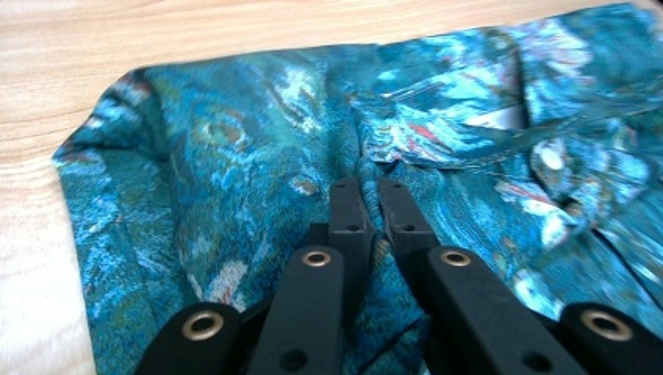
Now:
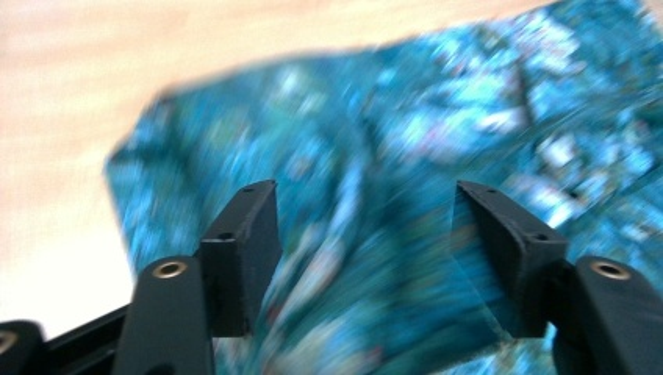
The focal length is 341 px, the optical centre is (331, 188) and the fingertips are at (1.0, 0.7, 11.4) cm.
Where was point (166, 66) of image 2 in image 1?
[139, 49]
